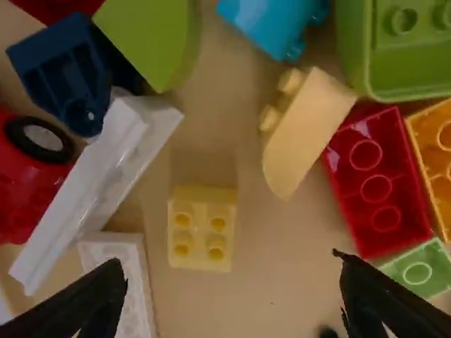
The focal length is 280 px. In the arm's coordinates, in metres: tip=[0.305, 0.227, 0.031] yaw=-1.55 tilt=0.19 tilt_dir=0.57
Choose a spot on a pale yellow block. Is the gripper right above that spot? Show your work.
Pale yellow block: at (298, 127)
Going straight down, the gripper lands at: (242, 206)
Error right in the picture ~ 0.023 m
Error up in the picture ~ 0.047 m
Picture right, in the arm's axes = (cos(yaw), sin(yaw)) = (cos(-1.55), sin(-1.55)) = (0.021, -1.000)
Picture up, in the arm's axes = (-sin(yaw), cos(yaw)) = (1.000, 0.021)
Move = error right * picture right + error up * picture up = 0.023 * (0.021, -1.000) + 0.047 * (1.000, 0.021) = (0.047, -0.022) m
Goal = tip + move = (0.305, 0.227) + (0.047, -0.022) = (0.352, 0.205) m
Length of the move = sqrt(0.047**2 + (-0.022)**2) = 0.052 m
Lined up (within 0.02 m)? 0.052 >= 0.02, so no
